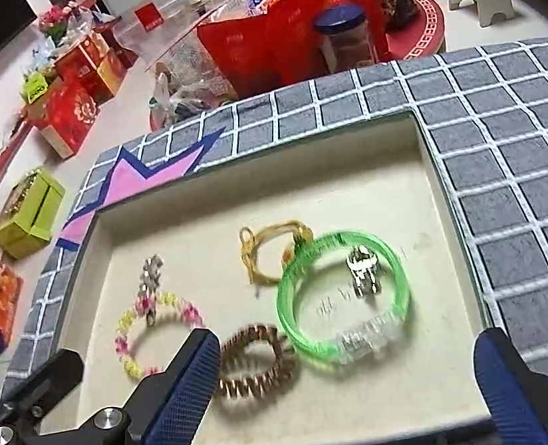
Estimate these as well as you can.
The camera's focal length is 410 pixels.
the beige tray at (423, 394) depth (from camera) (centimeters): 18
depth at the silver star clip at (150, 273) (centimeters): 32
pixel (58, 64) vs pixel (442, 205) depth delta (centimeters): 195
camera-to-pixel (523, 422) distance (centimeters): 7
